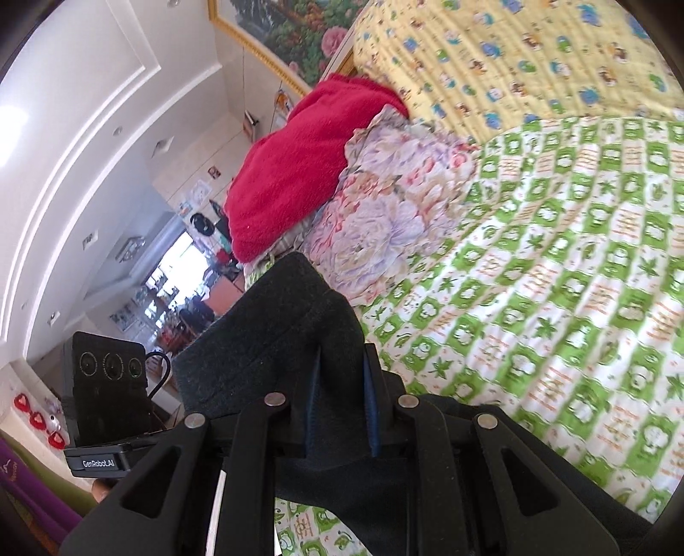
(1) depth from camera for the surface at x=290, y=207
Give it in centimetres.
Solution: 50.7 cm
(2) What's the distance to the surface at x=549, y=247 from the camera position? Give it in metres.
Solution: 0.225 m
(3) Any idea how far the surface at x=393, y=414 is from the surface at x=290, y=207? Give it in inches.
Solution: 19.2 in
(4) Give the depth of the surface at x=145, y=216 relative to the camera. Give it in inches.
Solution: 118.3 in
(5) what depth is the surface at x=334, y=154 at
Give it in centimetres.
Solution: 49.8 cm
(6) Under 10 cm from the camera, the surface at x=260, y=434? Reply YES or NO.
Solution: YES
